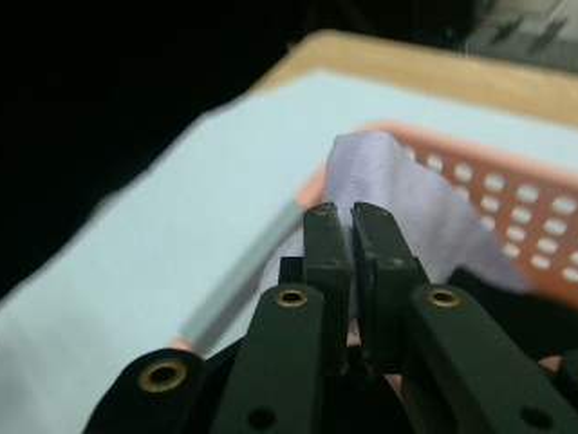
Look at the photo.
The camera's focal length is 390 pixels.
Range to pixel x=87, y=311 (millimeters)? 311 millimeters.
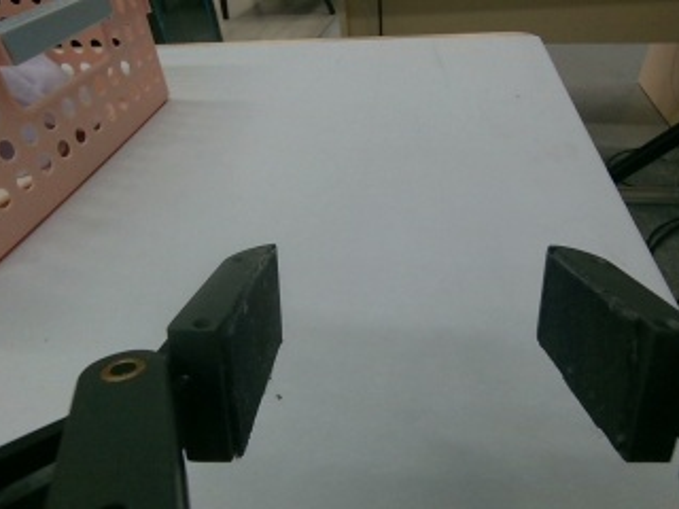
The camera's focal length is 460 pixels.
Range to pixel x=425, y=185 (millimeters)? 230 millimeters.
